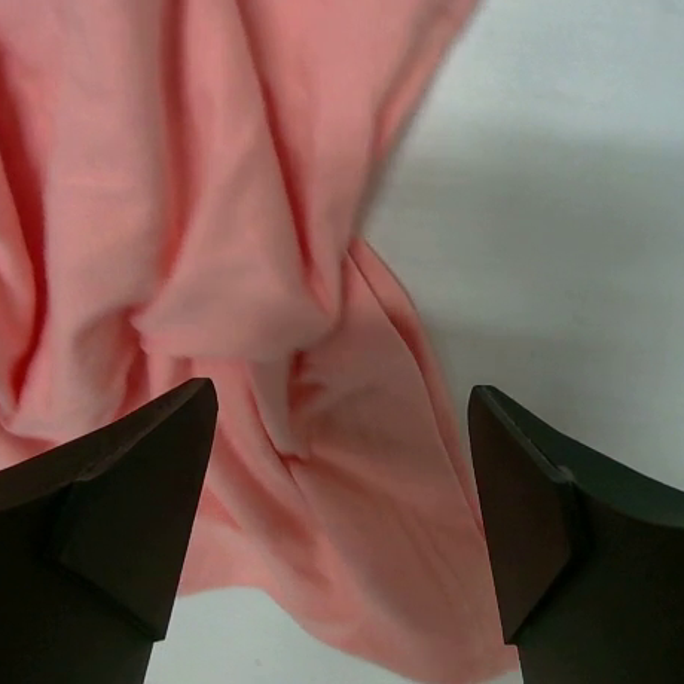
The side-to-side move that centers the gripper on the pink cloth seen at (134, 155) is 4.6 cm to the left.
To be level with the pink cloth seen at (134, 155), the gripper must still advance 3.3 cm.
